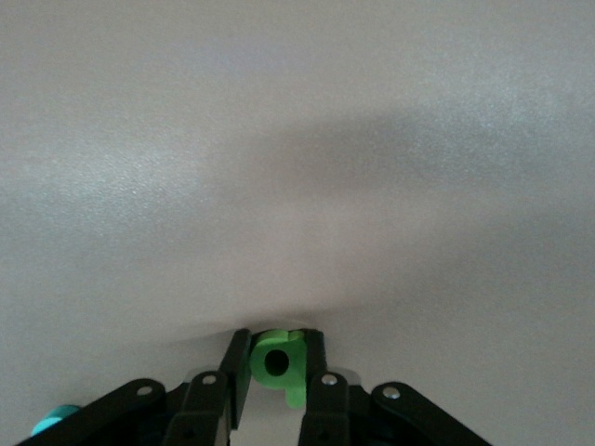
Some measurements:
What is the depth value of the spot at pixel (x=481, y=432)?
about 6.6 inches

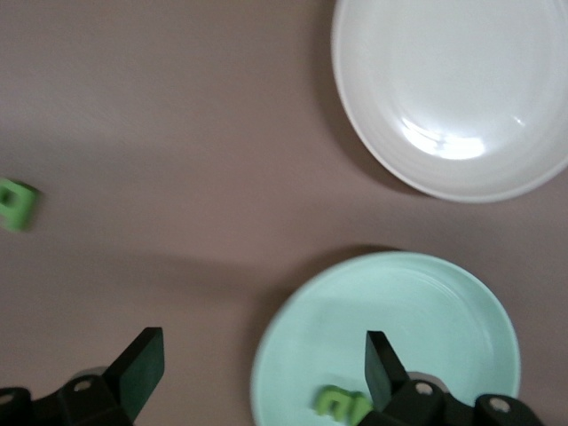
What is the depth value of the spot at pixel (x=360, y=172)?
about 9.7 inches

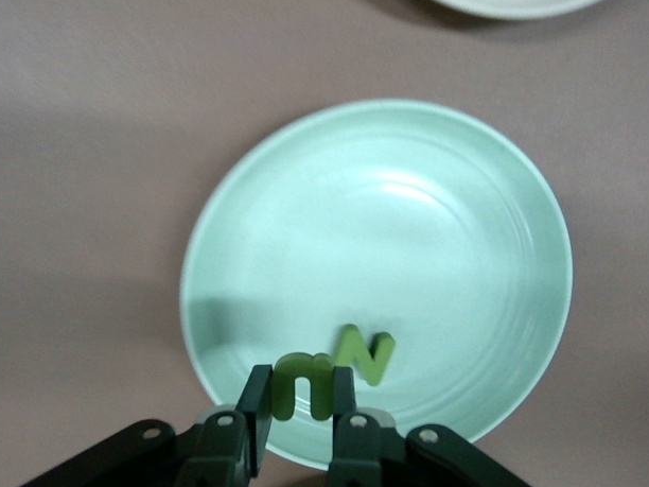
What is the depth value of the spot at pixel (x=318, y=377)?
about 5.6 inches

